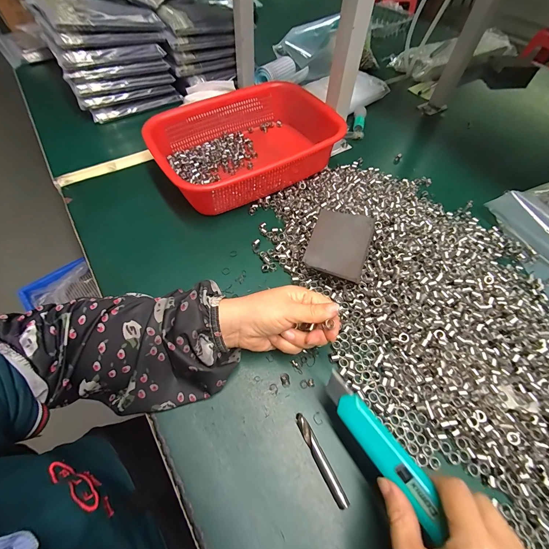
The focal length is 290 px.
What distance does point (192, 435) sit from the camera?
274 millimetres

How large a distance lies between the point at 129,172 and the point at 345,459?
1.735ft

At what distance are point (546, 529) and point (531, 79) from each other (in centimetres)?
102.2

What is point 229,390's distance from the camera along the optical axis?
0.299 metres

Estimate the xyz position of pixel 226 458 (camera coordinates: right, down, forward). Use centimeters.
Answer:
(-4.4, 17.0, 26.5)

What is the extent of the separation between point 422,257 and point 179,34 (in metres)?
0.610

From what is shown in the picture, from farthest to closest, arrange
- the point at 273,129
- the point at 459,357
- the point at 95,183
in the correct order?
the point at 273,129 > the point at 95,183 > the point at 459,357

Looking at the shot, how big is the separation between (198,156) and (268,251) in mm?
227

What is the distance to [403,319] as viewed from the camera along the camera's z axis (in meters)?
0.330

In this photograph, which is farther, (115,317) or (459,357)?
(459,357)

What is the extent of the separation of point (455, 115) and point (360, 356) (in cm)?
64.2

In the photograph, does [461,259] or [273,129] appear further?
[273,129]

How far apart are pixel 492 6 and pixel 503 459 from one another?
2.393 feet

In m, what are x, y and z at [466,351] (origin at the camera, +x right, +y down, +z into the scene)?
(0.210, 0.085, 0.315)

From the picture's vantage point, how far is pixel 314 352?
0.323m

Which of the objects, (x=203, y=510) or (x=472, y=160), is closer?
(x=203, y=510)

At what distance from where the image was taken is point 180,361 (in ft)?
0.868

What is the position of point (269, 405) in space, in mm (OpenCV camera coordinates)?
(-5, 134, 292)

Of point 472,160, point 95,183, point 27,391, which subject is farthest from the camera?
point 472,160

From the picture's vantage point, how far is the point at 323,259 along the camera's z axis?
1.135 ft

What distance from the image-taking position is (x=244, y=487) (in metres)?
0.254

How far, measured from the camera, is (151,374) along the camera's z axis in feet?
0.903

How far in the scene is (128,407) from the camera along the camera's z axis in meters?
0.273
